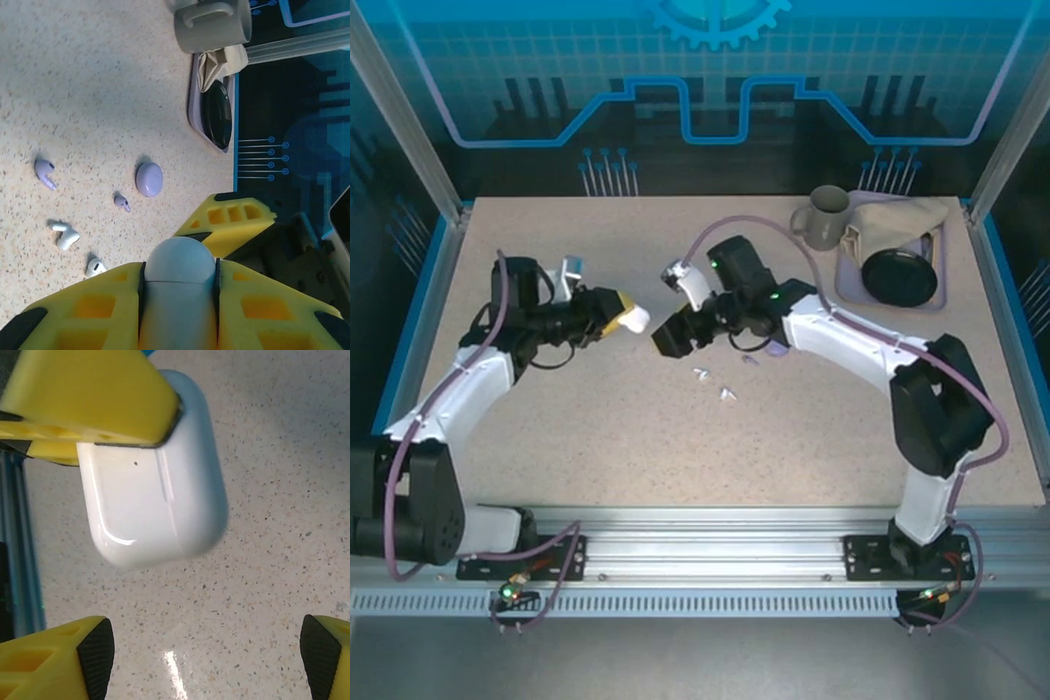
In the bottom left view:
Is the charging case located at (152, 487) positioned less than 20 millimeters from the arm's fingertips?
no
